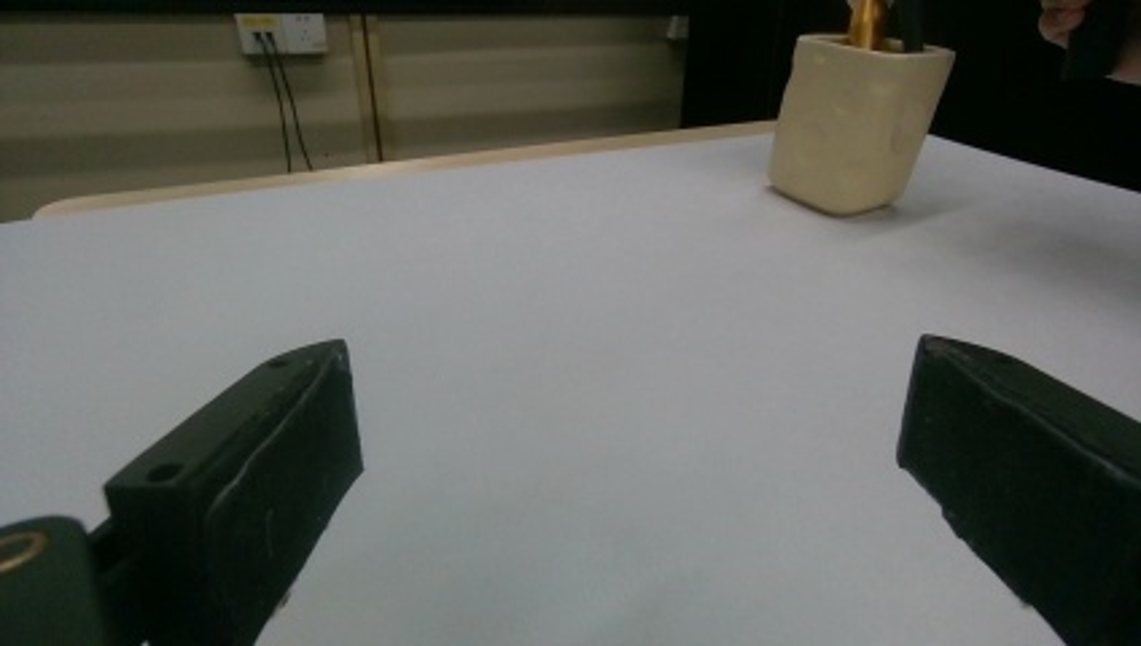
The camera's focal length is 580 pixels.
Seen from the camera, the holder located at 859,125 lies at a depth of 372 millimeters.
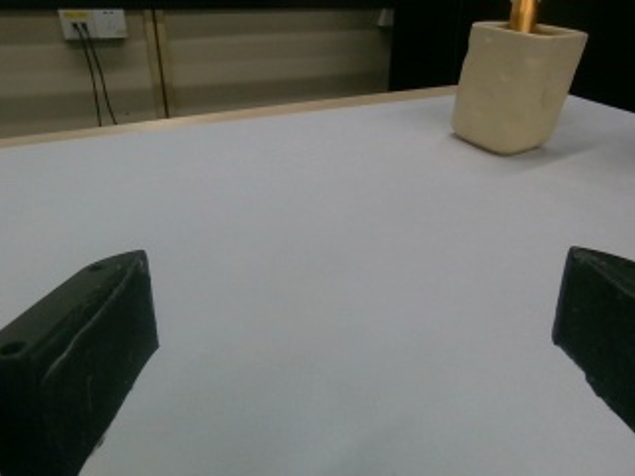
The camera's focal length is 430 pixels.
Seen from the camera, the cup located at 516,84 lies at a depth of 373 millimeters.
